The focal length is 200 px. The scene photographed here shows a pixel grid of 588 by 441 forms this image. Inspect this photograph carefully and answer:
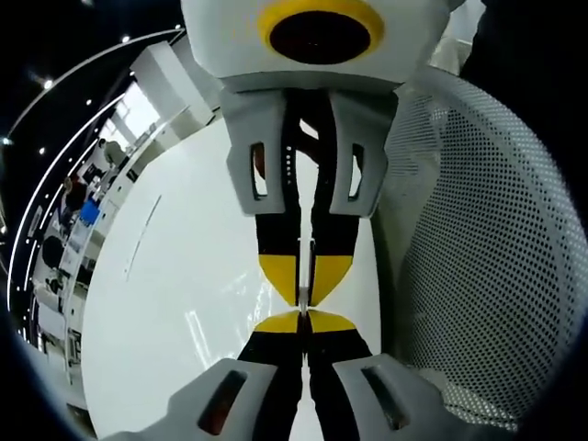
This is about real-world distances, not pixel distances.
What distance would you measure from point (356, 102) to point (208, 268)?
11.34 inches

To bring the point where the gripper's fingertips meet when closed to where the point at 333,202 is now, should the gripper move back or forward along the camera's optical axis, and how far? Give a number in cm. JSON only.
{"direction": "back", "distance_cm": 2.4}

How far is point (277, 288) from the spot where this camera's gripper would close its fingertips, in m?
0.013

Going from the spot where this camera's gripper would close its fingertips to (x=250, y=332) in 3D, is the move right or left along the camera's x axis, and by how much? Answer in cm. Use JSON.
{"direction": "left", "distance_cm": 5.5}

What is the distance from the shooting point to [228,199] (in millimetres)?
348

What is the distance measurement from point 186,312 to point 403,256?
1.009 ft

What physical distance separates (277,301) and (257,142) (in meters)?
0.177

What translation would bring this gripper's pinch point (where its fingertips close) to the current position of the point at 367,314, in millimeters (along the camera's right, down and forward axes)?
(69, 41, 44)

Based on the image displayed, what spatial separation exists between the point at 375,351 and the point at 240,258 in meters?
0.207

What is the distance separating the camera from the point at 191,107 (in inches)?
139.56

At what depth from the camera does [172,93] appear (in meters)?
3.087

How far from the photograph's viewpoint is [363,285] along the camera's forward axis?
187mm

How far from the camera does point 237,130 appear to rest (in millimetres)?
83

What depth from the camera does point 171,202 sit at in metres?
0.452

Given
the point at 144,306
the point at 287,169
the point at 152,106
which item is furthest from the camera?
the point at 152,106

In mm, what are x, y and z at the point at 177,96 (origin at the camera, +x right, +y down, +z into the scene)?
(-2864, -2925, 3193)

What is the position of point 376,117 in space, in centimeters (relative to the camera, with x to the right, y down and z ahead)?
(3.6, -5.0, 7.8)

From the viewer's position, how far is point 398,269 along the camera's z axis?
0.190m

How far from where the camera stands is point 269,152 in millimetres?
89

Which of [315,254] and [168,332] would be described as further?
[168,332]

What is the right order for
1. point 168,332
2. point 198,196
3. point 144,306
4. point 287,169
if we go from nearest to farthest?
1. point 287,169
2. point 168,332
3. point 144,306
4. point 198,196

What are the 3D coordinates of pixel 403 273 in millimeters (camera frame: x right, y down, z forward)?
(112, 56, 184)

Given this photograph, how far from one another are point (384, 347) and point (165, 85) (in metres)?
5.371

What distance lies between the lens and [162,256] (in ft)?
1.099

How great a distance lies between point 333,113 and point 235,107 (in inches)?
1.80

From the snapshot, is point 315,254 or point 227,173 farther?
point 227,173
